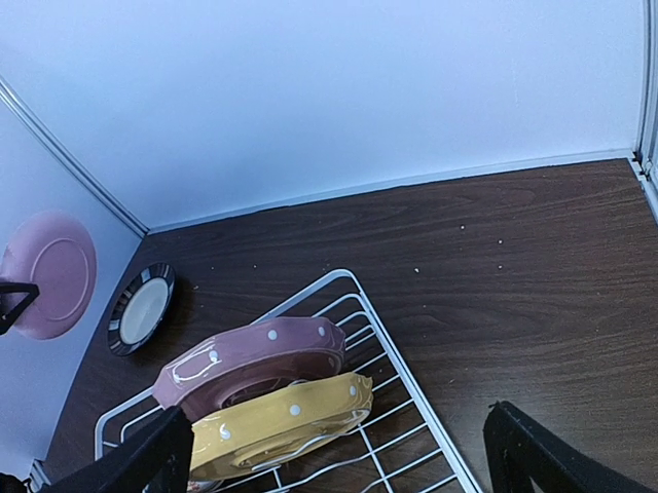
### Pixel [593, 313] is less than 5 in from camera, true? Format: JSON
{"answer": false}

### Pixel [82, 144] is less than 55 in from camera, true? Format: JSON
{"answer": true}

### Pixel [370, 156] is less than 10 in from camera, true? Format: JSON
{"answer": false}

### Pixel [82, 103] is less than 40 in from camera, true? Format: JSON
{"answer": true}

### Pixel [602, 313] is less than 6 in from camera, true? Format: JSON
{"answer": false}

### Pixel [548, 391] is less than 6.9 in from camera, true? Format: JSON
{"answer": false}

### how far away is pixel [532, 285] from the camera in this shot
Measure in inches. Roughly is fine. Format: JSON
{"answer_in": 14}

